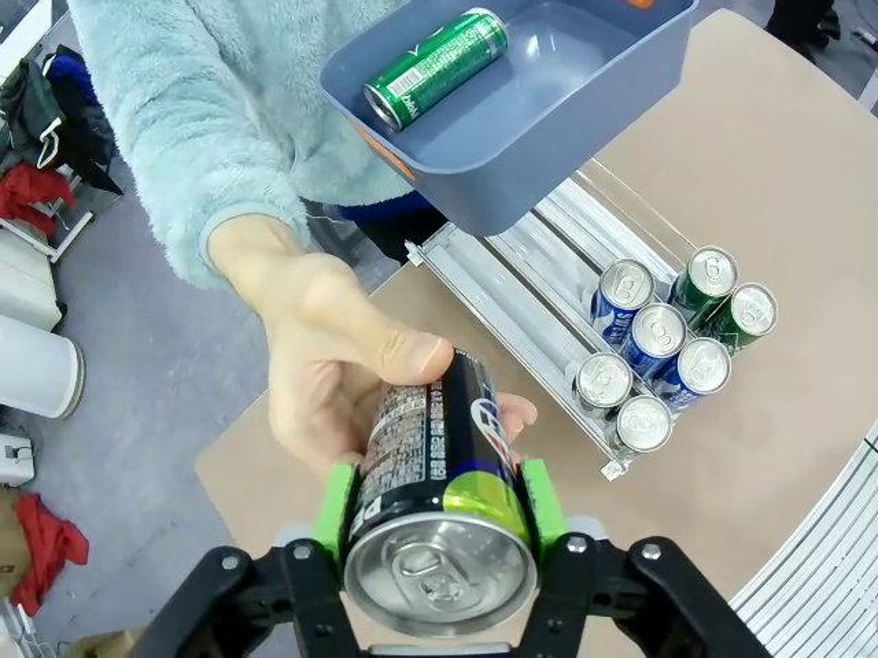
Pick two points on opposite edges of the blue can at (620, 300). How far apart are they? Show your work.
Actual size ~ 4.4 cm
Opposite edges: (598, 286), (637, 312)
Size in pixels = sqrt((637 - 598)**2 + (312 - 286)**2) = 47 px
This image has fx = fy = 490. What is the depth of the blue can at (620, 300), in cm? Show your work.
Distance from the camera = focal length * actual size / size in pixels = 490 * 4.4 / 47 = 45.9 cm
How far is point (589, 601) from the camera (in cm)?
8.4
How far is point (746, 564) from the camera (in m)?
0.456
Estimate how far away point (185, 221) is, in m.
0.277
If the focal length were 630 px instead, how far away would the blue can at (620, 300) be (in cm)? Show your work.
Distance from the camera = focal length * actual size / size in pixels = 630 * 4.4 / 47 = 59.0 cm
